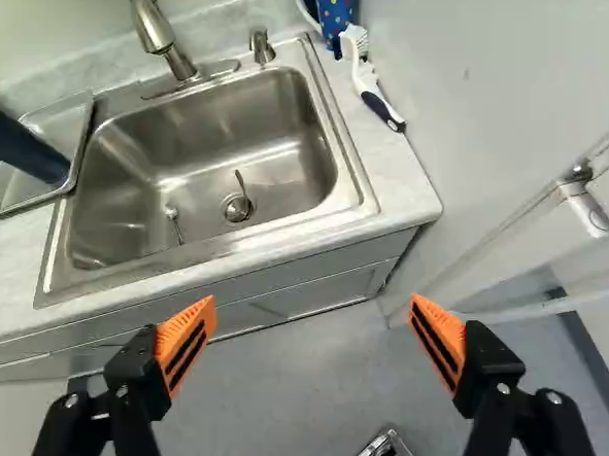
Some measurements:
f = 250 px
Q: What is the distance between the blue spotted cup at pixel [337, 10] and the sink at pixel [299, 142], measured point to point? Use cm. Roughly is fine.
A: 31 cm
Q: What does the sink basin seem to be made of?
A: Stainless steel
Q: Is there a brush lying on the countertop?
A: Yes, there is.
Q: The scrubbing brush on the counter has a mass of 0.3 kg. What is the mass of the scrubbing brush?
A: The scrubbing brush has a mass of 0.3 kg.
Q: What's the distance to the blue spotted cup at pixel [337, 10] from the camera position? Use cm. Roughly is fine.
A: 52 cm
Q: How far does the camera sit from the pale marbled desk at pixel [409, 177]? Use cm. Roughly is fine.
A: 42 cm
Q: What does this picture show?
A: It looks down on a metal sink set in a pale countertop, with a brush and a blue spotted item beside it and two orange-tipped gripper fingers in front.
